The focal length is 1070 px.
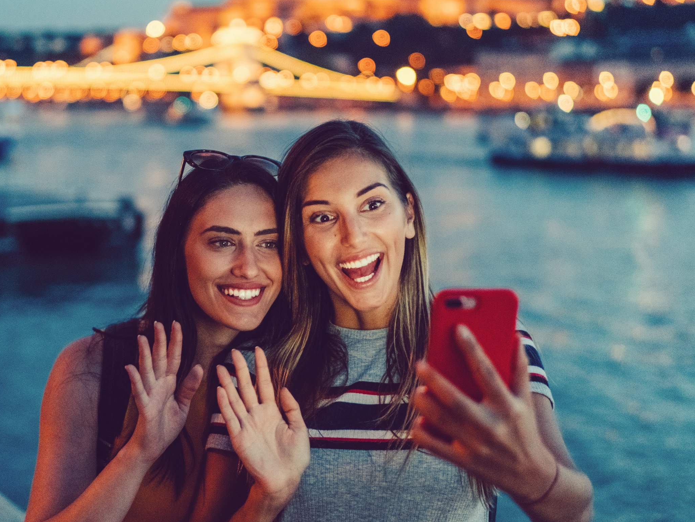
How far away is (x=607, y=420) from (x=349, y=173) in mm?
8477

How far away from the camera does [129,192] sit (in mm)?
31989

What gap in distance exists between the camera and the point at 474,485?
134 cm

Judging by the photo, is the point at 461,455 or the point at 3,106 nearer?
the point at 461,455

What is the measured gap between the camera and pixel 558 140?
47697 mm

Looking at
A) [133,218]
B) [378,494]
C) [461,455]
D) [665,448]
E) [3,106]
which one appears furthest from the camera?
[3,106]

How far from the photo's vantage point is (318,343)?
1429 mm

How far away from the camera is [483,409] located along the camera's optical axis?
42.9 inches

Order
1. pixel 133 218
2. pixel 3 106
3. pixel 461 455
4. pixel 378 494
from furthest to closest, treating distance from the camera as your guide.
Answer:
1. pixel 3 106
2. pixel 133 218
3. pixel 378 494
4. pixel 461 455

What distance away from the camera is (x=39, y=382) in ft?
30.3

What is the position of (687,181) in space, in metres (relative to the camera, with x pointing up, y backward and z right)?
(3.01, -42.25, 12.86)

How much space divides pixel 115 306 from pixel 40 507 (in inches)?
481

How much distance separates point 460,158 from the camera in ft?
176

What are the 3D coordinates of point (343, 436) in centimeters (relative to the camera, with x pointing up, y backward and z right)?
(-22, -135, -1)

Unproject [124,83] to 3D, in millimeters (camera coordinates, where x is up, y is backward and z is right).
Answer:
(10172, -60461, -12771)

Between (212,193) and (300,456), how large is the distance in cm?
40

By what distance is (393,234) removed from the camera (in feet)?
4.78

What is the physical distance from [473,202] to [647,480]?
26019 millimetres

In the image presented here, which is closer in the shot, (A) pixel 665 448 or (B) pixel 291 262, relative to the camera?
(B) pixel 291 262

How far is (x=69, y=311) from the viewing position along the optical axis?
12849 millimetres

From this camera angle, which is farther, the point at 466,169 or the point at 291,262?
the point at 466,169

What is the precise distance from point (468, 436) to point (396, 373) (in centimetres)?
31

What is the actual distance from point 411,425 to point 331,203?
1.03 feet
